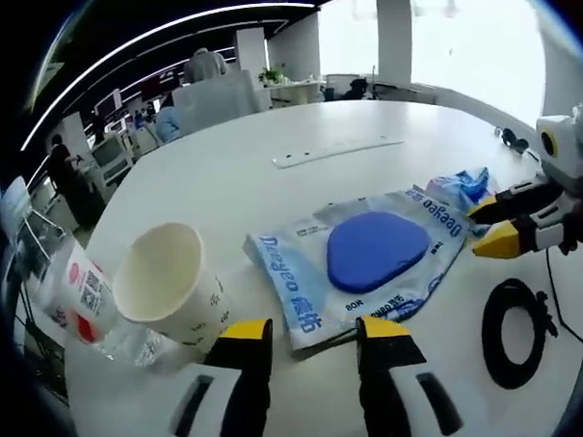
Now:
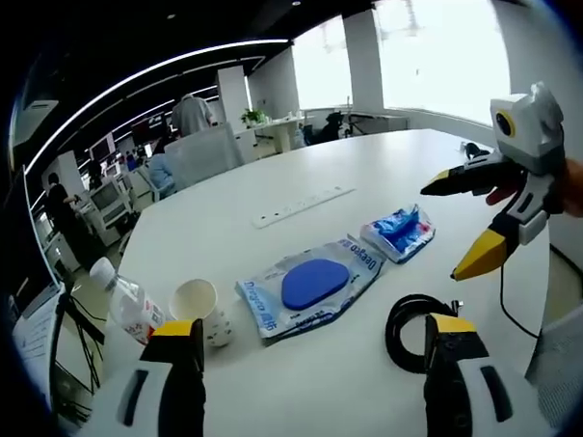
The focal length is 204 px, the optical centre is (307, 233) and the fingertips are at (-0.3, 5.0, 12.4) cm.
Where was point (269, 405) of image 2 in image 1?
out of view
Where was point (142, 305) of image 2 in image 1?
[64, 272]
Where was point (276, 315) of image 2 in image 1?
[319, 303]
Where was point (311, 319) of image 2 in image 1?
[385, 312]
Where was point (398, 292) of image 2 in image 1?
[488, 273]
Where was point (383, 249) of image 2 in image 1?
[461, 212]
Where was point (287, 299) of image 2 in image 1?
[338, 273]
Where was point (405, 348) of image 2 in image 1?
[507, 356]
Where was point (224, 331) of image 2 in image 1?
[217, 331]
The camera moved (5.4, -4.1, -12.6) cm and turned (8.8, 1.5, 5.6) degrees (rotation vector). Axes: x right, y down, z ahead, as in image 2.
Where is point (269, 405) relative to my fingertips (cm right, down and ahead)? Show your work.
Match in image 1: out of view, so can't triangulate
Estimated depth ≈ 16.8 cm
Right of the camera ≈ -4.3 cm
Down from the camera ≈ 19.5 cm
From the fingertips = (right, down, depth) − fingertips = (-4.3, 19.5, 16.8) − (-0.3, 5.0, 12.4) = (-4.0, 14.5, 4.4) cm
Between the fingers? no
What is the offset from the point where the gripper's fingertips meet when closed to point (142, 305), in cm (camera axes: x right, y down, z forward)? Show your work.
Match in image 1: (64, 272)
Lens distortion: too large to triangulate
Estimated depth ≈ 16.5 cm
Right of the camera ≈ -18.9 cm
Down from the camera ≈ 8.2 cm
From the fingertips = (right, down, depth) − fingertips = (-18.9, 8.2, 16.5) − (-0.3, 5.0, 12.4) = (-18.6, 3.2, 4.1) cm
Between the fingers? no
